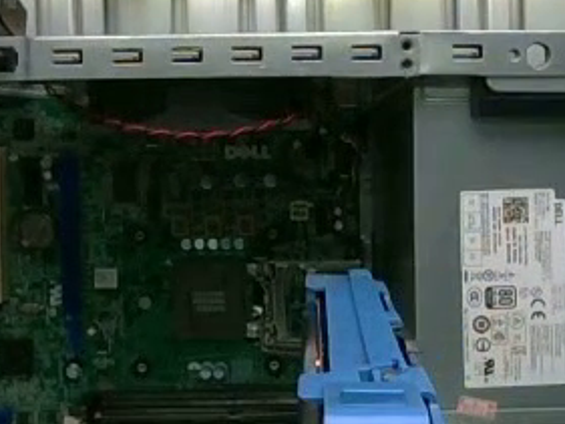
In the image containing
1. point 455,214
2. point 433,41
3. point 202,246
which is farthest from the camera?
point 202,246

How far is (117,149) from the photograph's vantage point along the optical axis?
45.1 cm

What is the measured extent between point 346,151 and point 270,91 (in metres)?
0.15

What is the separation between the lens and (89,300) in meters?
0.46

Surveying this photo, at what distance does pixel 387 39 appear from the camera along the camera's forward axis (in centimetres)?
29.0

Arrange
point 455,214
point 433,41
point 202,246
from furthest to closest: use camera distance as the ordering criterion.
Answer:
point 202,246, point 455,214, point 433,41

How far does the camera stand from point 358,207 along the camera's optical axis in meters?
0.45

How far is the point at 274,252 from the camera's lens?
453 millimetres

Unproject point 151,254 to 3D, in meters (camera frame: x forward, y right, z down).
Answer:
(0.455, -0.074, 0.023)

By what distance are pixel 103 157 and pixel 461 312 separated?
0.23 meters

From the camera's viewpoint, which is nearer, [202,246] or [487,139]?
[487,139]

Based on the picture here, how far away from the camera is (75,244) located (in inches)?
17.79

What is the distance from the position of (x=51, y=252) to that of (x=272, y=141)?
0.14m

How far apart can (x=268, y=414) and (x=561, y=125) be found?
9.49 inches

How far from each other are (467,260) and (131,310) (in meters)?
0.22

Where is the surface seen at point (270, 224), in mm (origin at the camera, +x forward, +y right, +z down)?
(452, -7, 6)

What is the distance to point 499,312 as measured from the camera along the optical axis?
31.4 centimetres

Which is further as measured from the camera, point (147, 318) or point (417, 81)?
point (147, 318)

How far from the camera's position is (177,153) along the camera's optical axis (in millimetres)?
450

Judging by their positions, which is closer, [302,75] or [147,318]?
[302,75]

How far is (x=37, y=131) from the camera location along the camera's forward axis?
1.476 feet

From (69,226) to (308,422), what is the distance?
33.9cm

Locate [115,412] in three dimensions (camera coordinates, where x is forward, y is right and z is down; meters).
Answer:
(0.459, -0.094, 0.112)
